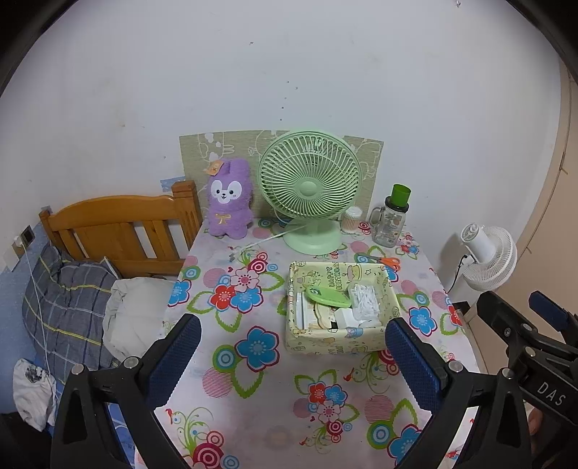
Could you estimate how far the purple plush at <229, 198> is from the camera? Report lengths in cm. 58.0
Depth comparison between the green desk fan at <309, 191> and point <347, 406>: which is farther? green desk fan at <309, 191>
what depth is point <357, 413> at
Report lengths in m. 0.301
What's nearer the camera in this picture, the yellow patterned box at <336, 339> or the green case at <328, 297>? yellow patterned box
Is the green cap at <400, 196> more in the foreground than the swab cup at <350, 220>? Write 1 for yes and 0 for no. 1
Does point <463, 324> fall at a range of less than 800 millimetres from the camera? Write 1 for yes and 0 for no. 0
